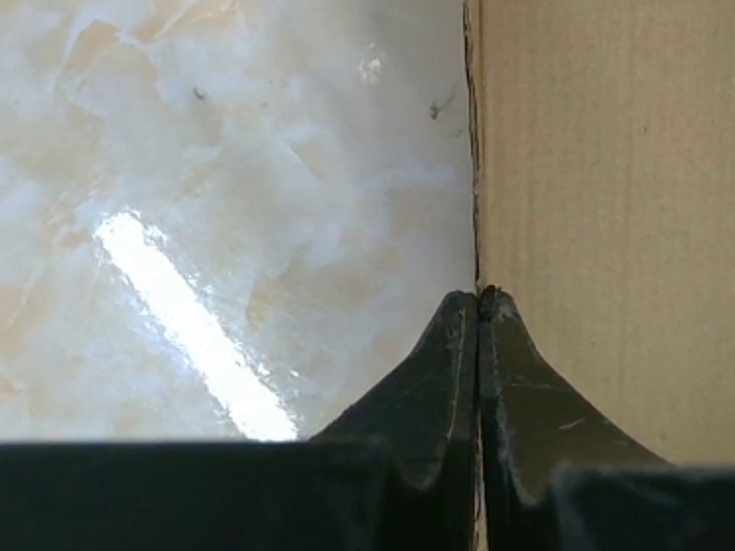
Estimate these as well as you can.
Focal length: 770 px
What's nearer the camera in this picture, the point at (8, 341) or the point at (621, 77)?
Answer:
It's the point at (621, 77).
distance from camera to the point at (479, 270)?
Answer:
About 18.0 cm from the camera.
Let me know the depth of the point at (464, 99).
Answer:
Roughly 17.6 cm from the viewpoint.
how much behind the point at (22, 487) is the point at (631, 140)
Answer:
The point at (631, 140) is farther by 13.7 cm.
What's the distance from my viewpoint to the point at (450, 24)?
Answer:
Roughly 17.1 cm from the viewpoint.
